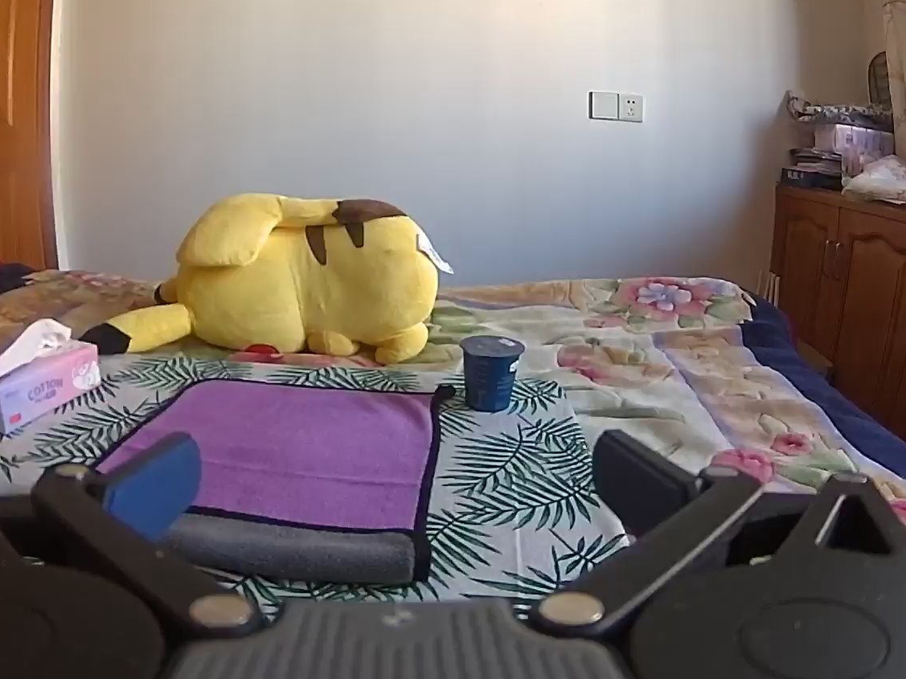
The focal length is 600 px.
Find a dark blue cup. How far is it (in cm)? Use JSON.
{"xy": [487, 354], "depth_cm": 59.2}
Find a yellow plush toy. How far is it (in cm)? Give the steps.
Position in the image: (286, 275)
Edges: (264, 345), (270, 194)
Size in pixels = √((270 − 264)² + (345 − 194)²) = 151 px
Physical size ≈ 21.3 cm
Distance from the camera = focal length × physical size ÷ size in pixels = 600 × 21.3 ÷ 151 = 84.6 cm
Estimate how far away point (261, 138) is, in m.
1.78
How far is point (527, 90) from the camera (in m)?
1.66
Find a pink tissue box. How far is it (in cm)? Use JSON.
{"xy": [5, 402], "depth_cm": 48.3}
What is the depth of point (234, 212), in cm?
80.1
